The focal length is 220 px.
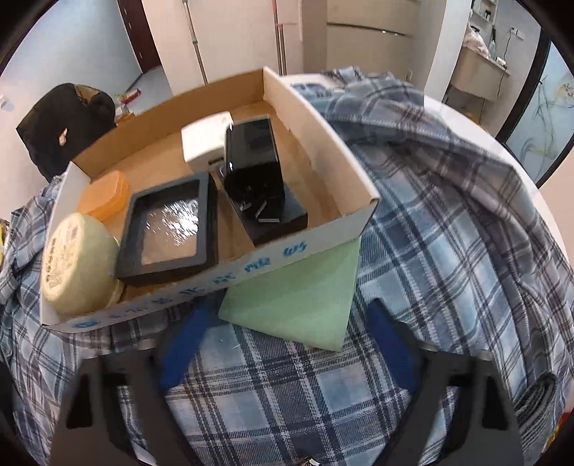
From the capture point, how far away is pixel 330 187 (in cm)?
13.9

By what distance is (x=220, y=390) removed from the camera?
101mm

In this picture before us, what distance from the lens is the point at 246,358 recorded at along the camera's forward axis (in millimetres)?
110

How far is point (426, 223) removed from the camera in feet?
0.458

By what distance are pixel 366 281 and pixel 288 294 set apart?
1.91 inches

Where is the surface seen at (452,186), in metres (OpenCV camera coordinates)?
(0.147, -0.047, 0.150)

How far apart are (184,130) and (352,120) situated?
14.1 cm

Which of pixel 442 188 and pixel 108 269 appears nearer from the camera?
pixel 108 269

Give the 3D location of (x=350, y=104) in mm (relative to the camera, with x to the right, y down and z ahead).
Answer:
(59, -124, 168)

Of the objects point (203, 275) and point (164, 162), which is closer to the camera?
point (203, 275)

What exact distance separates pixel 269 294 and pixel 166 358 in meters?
0.066

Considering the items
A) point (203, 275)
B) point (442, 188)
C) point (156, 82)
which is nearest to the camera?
point (203, 275)

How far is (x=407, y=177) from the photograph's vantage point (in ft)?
0.519

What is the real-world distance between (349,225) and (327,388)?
0.090 m

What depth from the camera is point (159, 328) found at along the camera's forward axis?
117 millimetres

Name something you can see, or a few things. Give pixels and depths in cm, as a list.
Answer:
- green card (298, 301): 11.4 cm
- cardboard tray (316, 229): 9.5 cm
- black frame case (169, 229): 14.0 cm

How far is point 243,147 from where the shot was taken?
10.5 cm

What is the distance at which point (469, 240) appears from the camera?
13.2cm
